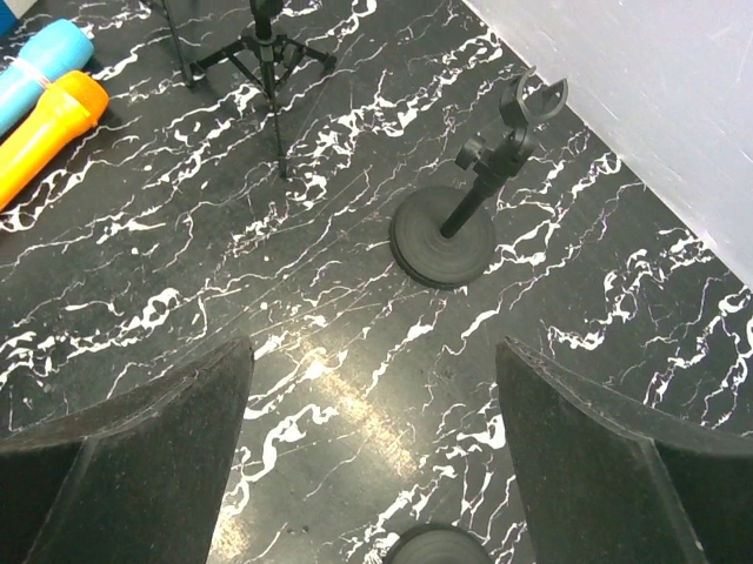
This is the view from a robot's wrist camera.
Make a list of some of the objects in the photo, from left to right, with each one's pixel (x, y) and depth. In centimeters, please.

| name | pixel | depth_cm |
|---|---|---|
| orange flashlight | [74, 103] | 43.2 |
| black tripod | [278, 54] | 44.1 |
| black round base | [418, 246] | 47.8 |

